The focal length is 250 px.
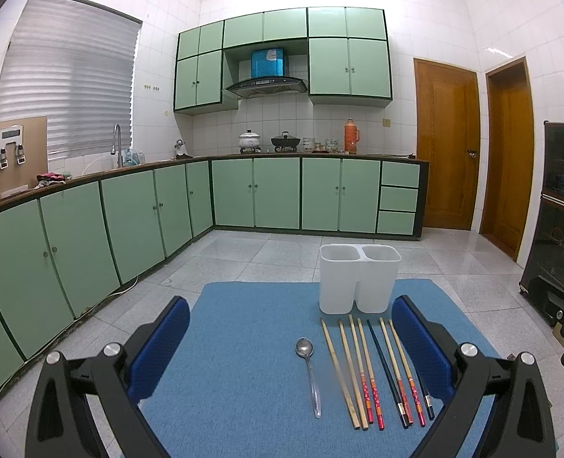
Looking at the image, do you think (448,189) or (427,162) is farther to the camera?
(448,189)

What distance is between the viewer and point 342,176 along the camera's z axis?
211.0 centimetres

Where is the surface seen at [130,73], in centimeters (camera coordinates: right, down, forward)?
(-142.0, -144.1, 161.1)

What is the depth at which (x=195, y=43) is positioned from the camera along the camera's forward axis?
2.044 m

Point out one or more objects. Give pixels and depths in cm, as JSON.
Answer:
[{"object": "silver spoon", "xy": [309, 373], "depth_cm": 31.3}, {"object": "white two-compartment holder", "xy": [359, 279], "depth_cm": 41.9}, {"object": "blue mat", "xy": [246, 329], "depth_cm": 41.3}]

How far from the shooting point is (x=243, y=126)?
2683 millimetres

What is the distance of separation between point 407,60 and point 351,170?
1.582 metres

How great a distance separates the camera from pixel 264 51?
2083 mm

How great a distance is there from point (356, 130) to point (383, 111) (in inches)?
22.22

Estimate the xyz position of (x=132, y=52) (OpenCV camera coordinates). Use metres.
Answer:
(-1.425, -1.649, 1.528)

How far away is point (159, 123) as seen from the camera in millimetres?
2188

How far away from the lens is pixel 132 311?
116.5 cm

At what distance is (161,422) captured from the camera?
0.697ft

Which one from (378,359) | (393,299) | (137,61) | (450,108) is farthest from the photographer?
(450,108)

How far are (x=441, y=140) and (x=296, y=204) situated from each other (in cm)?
182.7

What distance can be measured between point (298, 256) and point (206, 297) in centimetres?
142.5

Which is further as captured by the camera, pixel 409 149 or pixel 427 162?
pixel 409 149

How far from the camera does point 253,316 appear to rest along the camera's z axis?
0.450 m
